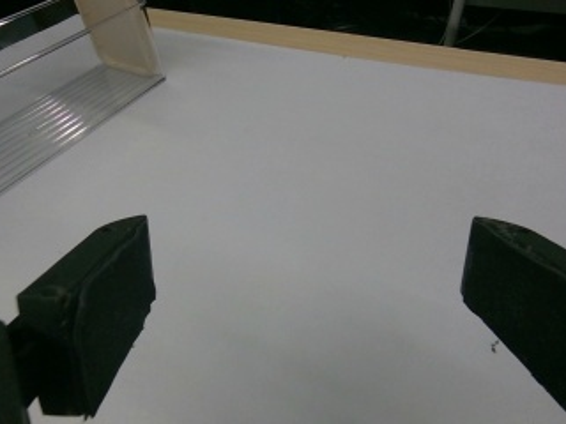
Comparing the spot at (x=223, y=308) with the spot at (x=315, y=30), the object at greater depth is the spot at (x=315, y=30).
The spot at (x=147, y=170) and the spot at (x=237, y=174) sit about 6.9 centimetres from each other.
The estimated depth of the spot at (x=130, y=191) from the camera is 26.8 centimetres.
